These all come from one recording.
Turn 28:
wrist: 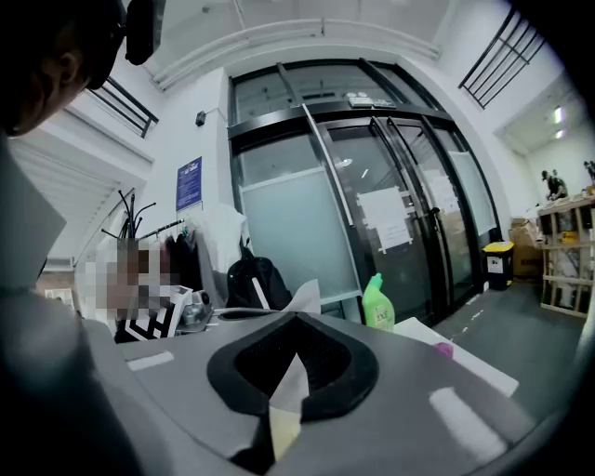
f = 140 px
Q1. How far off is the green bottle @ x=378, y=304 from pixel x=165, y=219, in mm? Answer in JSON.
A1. {"answer_mm": 1586}

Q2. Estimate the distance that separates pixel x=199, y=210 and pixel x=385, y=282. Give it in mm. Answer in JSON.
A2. {"answer_mm": 1690}

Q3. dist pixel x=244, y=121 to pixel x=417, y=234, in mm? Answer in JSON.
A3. {"answer_mm": 2282}

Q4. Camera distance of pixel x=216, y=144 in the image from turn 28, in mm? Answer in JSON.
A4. {"answer_mm": 1032}

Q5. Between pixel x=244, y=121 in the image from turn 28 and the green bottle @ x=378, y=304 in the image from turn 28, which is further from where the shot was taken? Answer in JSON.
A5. {"answer": "pixel x=244, y=121 in the image from turn 28"}

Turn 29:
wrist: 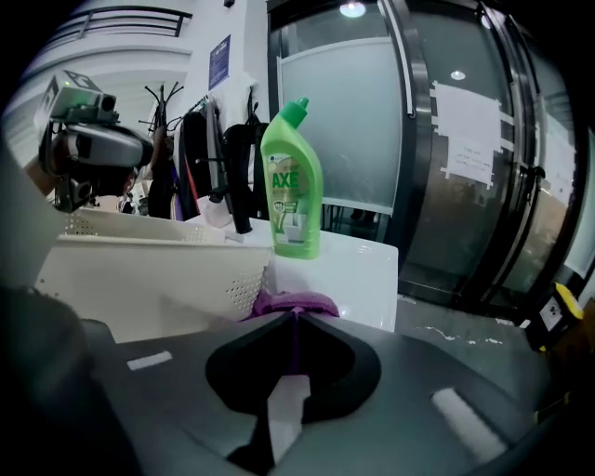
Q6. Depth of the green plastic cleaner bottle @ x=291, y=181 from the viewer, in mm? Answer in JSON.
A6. {"answer_mm": 181}

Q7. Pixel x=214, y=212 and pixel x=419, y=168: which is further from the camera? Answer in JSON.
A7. {"answer": "pixel x=419, y=168"}

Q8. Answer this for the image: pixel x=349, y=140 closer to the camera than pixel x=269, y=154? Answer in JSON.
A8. {"answer": false}

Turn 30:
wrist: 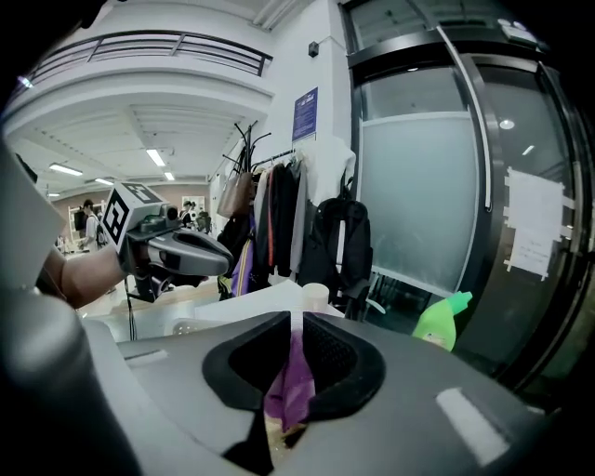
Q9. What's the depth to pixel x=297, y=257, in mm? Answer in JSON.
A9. {"answer_mm": 796}

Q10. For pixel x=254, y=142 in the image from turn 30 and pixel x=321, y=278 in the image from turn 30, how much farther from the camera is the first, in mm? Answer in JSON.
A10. {"answer_mm": 358}

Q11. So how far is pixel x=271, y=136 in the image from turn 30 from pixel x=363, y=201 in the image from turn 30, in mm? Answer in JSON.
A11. {"answer_mm": 1270}

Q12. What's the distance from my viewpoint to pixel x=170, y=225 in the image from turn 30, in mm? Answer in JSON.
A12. {"answer_mm": 164}

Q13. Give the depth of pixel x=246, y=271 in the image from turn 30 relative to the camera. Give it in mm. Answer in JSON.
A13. {"answer_mm": 942}

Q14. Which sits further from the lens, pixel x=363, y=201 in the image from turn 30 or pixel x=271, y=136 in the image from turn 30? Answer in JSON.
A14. {"answer": "pixel x=271, y=136 in the image from turn 30"}

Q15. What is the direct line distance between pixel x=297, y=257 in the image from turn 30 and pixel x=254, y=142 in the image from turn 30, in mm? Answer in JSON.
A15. {"answer_mm": 951}

